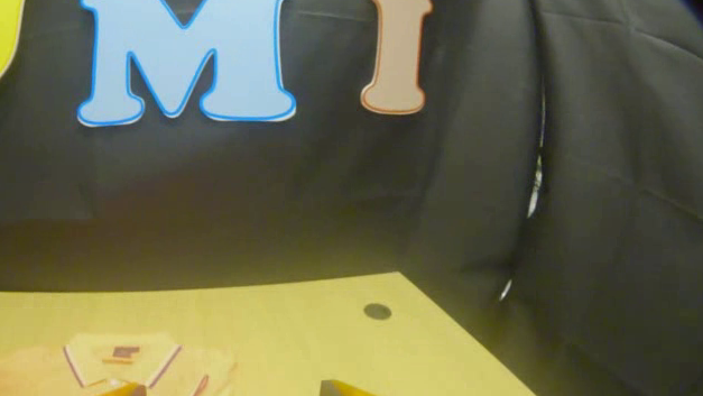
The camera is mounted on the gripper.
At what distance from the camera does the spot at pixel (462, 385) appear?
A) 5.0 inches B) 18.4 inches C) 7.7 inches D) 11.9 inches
B
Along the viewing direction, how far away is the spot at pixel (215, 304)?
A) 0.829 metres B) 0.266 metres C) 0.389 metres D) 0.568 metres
D
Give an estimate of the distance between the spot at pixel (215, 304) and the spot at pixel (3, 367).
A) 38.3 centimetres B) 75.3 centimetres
A
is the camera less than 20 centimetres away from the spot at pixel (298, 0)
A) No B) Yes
A
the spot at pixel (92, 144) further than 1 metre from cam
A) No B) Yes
A
